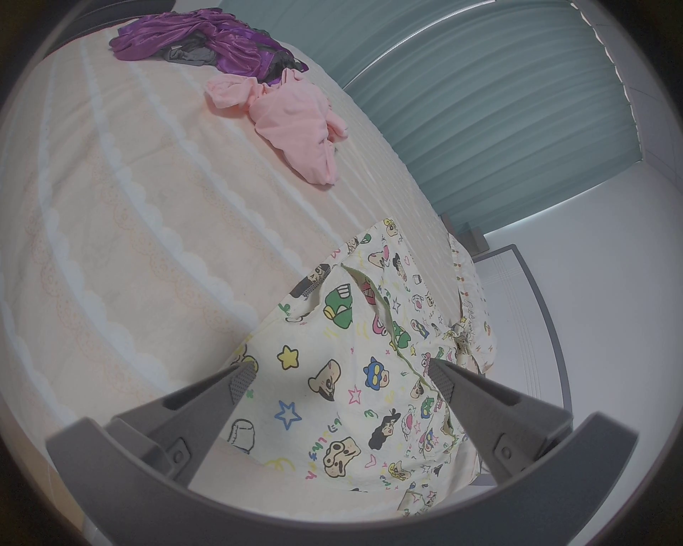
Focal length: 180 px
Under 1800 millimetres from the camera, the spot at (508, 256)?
yep
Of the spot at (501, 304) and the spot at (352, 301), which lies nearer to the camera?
the spot at (352, 301)
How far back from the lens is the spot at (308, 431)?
134 millimetres
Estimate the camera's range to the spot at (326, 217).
258 millimetres
